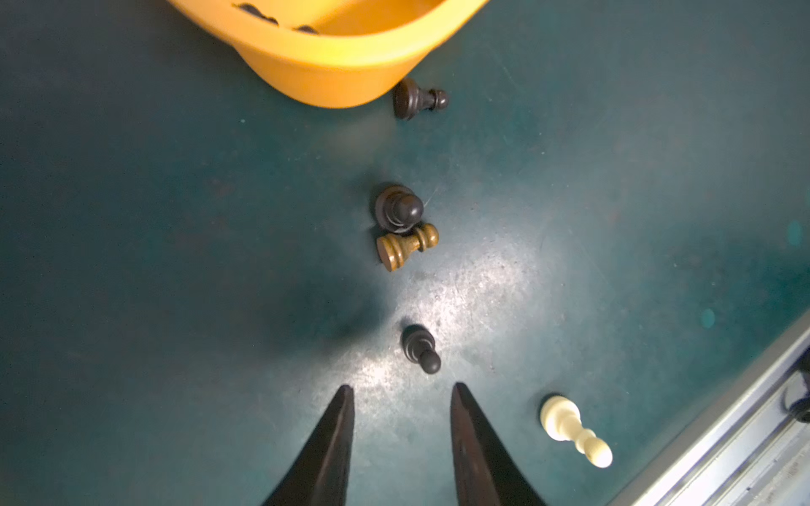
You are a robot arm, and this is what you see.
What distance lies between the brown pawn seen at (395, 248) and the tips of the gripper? 5.5 cm.
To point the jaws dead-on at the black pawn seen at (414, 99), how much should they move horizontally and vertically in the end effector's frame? Right 0.5 cm; up 8.6 cm.
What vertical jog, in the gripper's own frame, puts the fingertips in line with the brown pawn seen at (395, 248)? Up 3.4 cm.
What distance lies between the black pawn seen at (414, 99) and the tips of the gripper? 11.0 cm.
